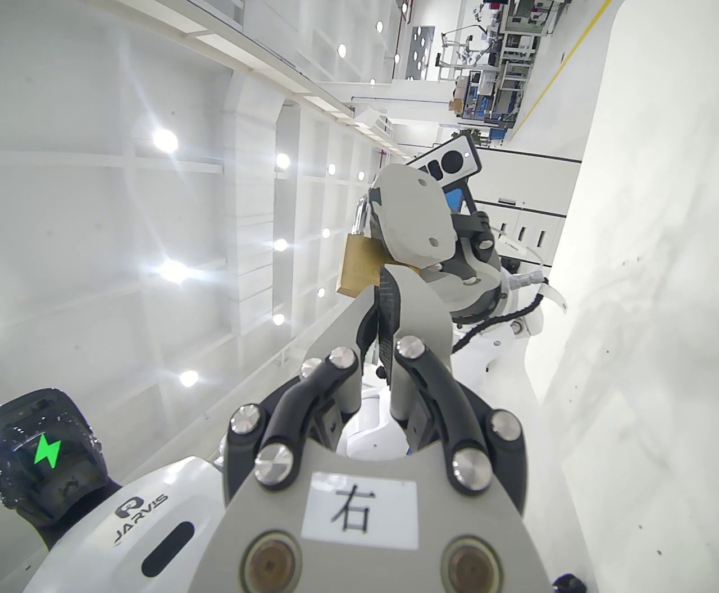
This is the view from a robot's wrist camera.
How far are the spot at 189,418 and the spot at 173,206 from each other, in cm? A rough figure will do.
300 centimeters
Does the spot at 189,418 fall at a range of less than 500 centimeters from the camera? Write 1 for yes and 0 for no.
1
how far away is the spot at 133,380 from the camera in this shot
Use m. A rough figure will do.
2.93 meters
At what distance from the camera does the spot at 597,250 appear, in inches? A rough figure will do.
14 inches
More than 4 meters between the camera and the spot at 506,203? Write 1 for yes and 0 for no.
0
